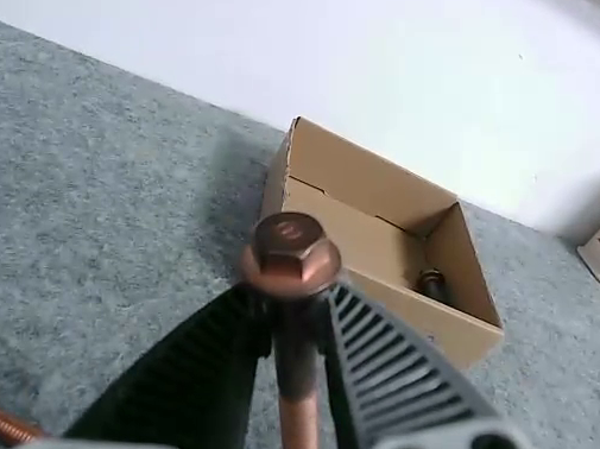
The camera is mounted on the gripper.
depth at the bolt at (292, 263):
0.109 m
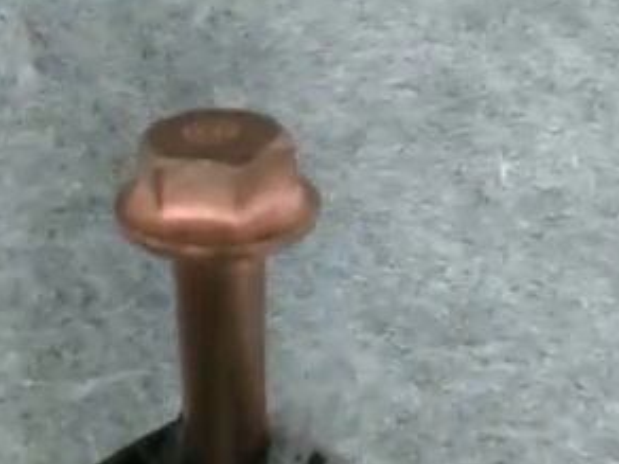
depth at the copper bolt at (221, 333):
0.111 m
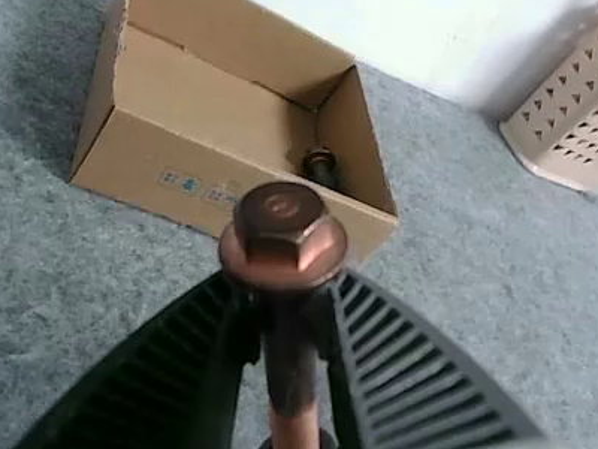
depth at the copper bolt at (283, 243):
0.109 m
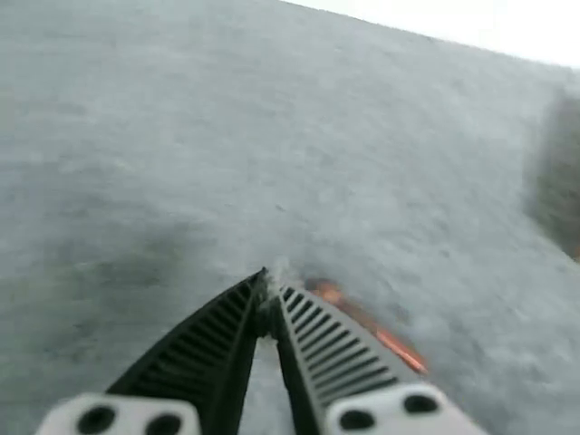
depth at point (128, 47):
0.377 m
